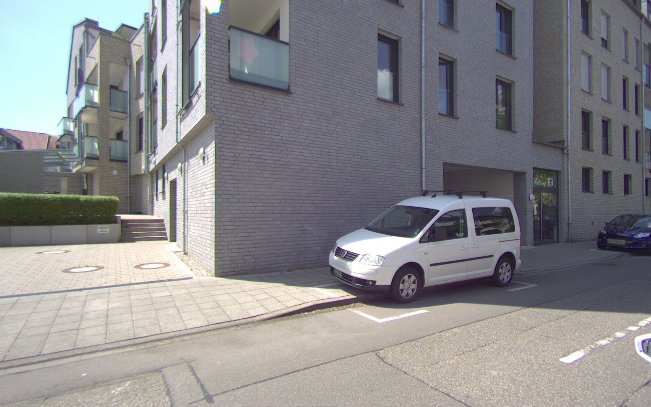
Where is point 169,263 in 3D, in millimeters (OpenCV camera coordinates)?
(-3718, 1292, 7846)

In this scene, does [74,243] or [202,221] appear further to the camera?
[74,243]

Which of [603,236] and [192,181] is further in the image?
[603,236]

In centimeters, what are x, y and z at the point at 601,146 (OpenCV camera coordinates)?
(1595, -332, 1947)

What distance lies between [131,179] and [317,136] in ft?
50.9

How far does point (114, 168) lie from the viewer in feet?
61.5

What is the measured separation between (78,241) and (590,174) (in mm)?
23418

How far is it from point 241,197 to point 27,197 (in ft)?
28.3

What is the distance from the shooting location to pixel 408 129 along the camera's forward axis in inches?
405

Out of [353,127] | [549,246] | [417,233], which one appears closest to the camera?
[417,233]

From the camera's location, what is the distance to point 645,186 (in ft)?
76.3

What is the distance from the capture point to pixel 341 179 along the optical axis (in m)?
8.89

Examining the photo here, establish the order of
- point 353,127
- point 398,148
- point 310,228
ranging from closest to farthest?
point 310,228 < point 353,127 < point 398,148

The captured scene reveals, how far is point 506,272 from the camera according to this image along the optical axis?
713 centimetres

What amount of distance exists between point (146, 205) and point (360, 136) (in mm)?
12675

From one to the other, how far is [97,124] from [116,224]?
9.28 m

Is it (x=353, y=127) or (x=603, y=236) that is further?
(x=603, y=236)

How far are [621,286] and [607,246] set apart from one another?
820cm

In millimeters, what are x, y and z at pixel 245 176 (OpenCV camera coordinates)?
(-1825, -627, 7428)

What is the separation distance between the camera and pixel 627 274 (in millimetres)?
8098

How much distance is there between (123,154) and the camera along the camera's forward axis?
19.1 m

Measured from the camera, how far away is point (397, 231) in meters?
5.80

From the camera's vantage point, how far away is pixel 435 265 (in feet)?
19.8
